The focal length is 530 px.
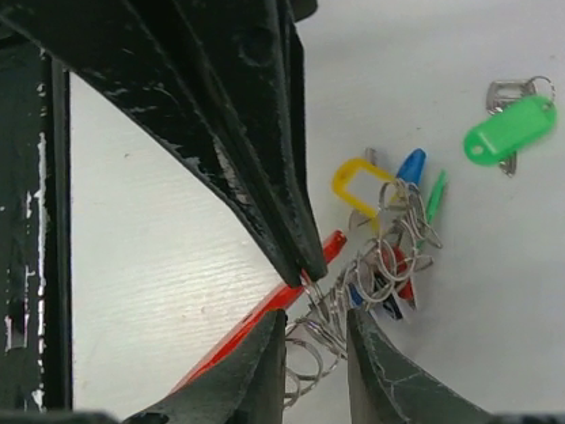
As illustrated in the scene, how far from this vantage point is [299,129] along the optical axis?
6.85 inches

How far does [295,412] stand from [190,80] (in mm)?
167

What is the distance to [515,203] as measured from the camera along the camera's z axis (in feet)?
0.82

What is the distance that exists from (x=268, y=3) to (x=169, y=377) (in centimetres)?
19.5

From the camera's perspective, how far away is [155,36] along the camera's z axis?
0.11 m

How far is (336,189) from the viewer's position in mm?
270

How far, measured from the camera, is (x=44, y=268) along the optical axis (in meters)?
0.28

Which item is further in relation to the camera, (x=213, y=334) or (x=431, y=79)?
(x=431, y=79)

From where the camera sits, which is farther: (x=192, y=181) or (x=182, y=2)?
(x=192, y=181)

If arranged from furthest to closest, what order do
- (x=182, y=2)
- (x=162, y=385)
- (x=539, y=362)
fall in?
(x=162, y=385) > (x=539, y=362) > (x=182, y=2)

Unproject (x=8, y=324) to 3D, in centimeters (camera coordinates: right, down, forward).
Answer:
(-14.0, 5.8, 27.7)

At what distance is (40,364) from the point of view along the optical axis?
0.27 m

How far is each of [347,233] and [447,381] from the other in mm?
84

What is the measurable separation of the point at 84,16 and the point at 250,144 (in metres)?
0.04

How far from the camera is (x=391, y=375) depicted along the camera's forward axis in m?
0.09

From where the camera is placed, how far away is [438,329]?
9.24 inches

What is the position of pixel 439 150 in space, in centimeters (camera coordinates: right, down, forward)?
(8.0, -3.1, 26.7)

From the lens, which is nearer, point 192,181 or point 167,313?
point 167,313

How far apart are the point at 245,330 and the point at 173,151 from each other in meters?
0.14

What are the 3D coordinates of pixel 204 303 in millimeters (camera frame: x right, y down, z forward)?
(-38, 45, 262)

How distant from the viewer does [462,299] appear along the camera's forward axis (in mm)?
238

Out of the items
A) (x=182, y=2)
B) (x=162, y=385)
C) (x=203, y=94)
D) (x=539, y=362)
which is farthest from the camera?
(x=162, y=385)

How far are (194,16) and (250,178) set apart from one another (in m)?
0.04
